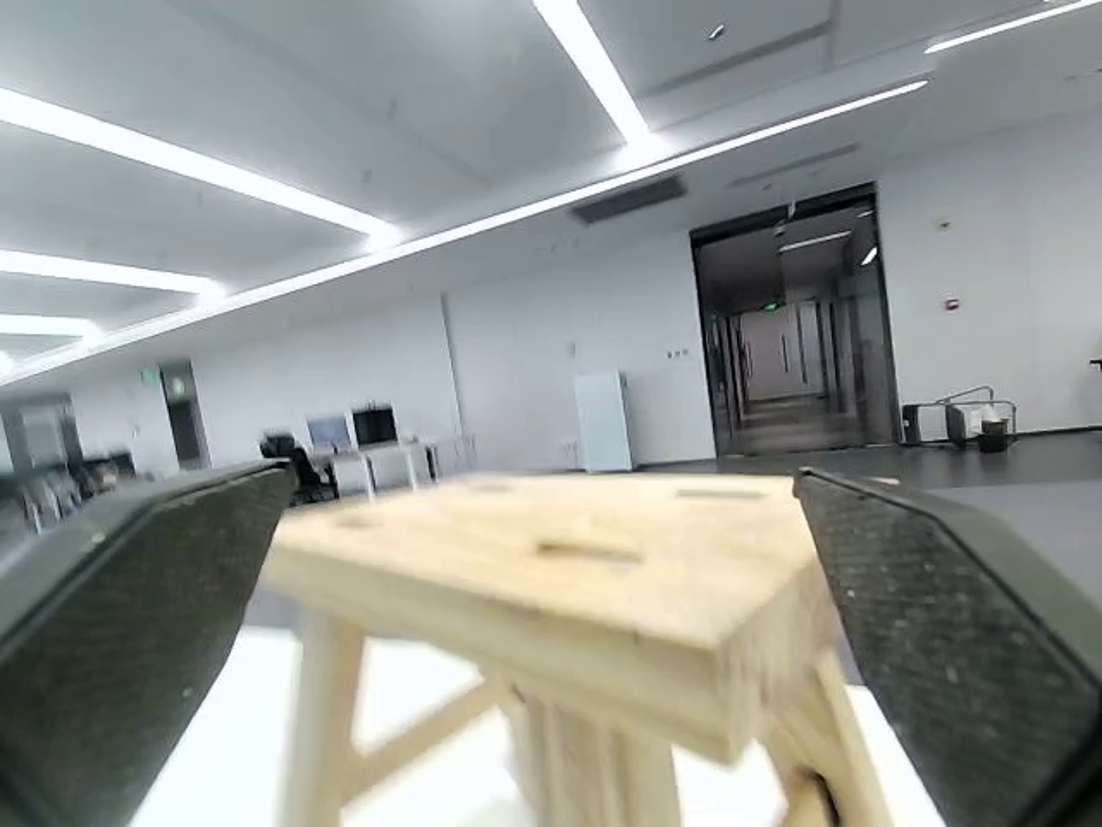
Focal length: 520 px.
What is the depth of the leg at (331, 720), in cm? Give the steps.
Actual span ≈ 2.9 cm
Endpoints: (297, 717), (351, 723)
Apparent span = √((351 − 297)² + (723 − 717)²) = 54 px
Distance from the camera = focal length × actual span ÷ apparent span = 520 × 2.9 ÷ 54 = 27.9 cm
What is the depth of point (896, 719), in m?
0.076
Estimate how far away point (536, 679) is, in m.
0.184
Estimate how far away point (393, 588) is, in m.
0.239
